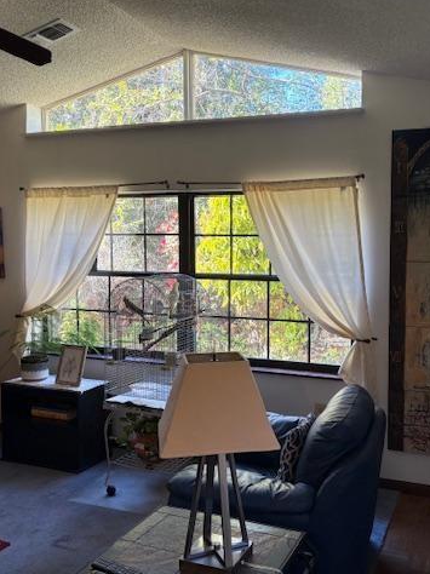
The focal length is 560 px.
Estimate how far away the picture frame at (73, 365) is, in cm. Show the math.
Edge pixels: (75, 345), (68, 387)
Actual span ≈ 30.5 cm
Apparent span = √((75 − 68)² + (387 − 345)²) = 43 px
Depth = focal length × actual span ÷ apparent span = 560 × 30.5 ÷ 43 = 397.2 cm
